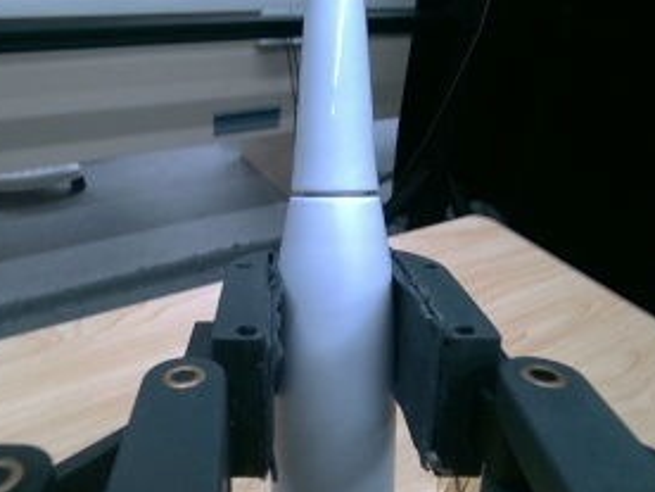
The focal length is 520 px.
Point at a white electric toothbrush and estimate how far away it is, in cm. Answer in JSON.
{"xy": [335, 395], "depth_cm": 9.4}
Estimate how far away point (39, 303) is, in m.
1.309
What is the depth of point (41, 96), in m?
1.182
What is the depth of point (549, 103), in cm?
127.0
